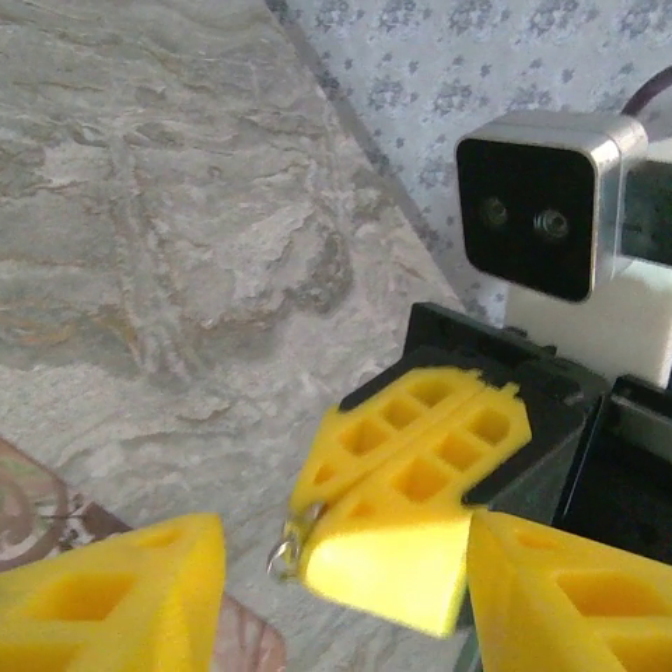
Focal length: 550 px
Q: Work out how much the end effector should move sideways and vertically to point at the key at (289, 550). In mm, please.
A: left by 12 mm / down by 21 mm
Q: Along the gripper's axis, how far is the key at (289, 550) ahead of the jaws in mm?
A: 18 mm
